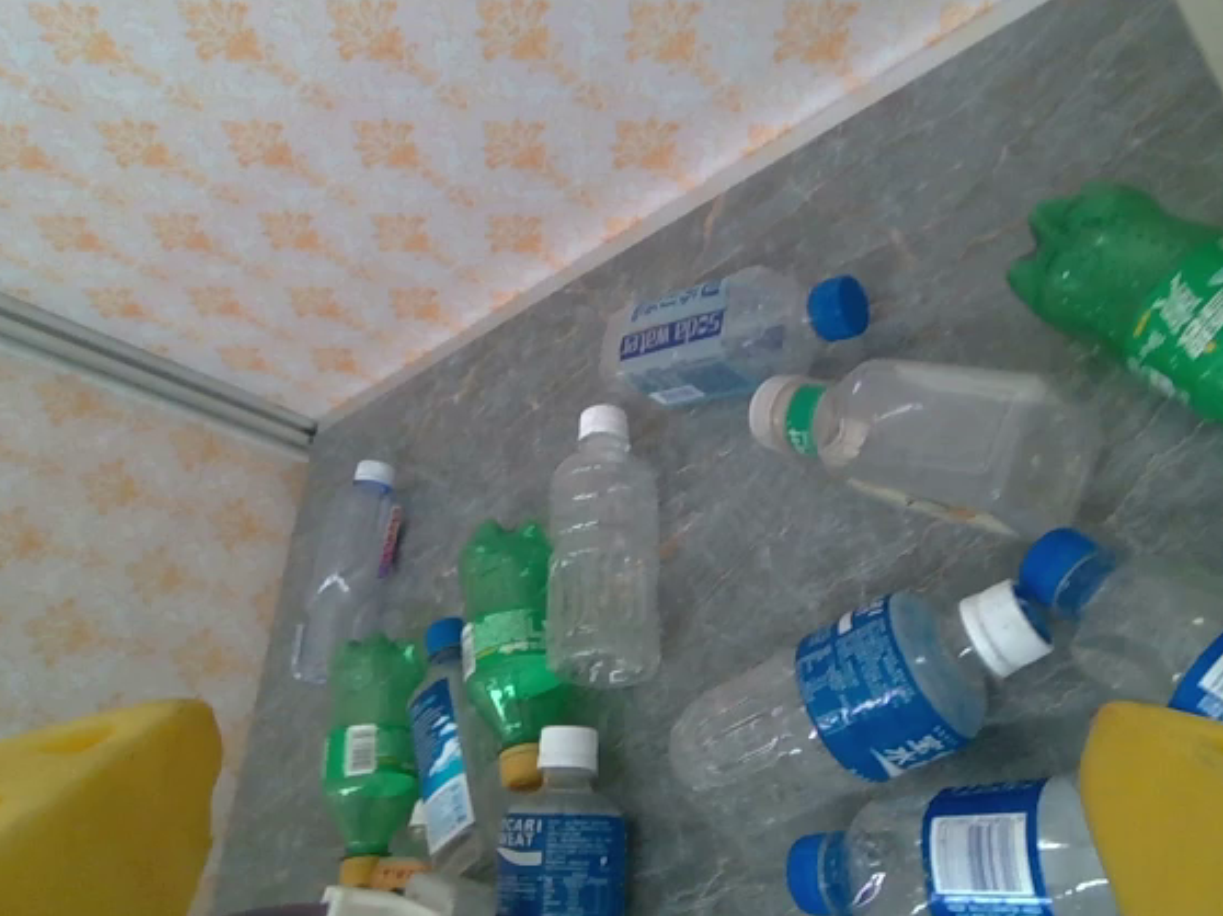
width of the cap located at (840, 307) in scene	0.030 meters
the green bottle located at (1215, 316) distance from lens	0.288 meters
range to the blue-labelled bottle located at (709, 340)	0.462 meters
